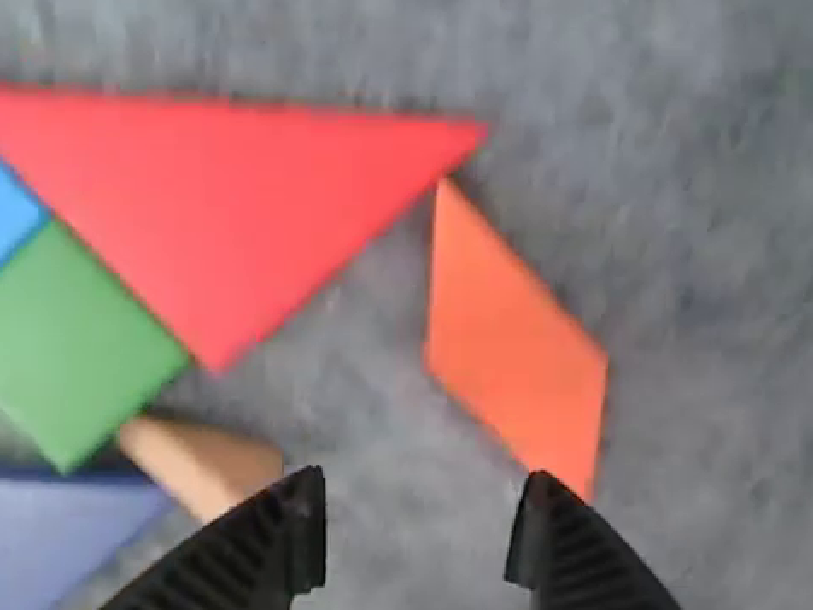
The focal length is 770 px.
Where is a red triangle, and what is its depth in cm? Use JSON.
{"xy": [214, 199], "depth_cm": 14.8}
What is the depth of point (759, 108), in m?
0.153
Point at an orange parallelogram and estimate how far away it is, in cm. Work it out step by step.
Location: (518, 352)
Endpoints: (452, 396), (557, 302)
Apparent span = √((557 - 452)² + (396 - 302)²) = 141 px
True span ≈ 2.8 cm
Depth = focal length × true span / apparent span = 770 × 2.8 / 141 = 15.3 cm
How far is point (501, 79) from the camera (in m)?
0.149
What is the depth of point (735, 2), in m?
0.147
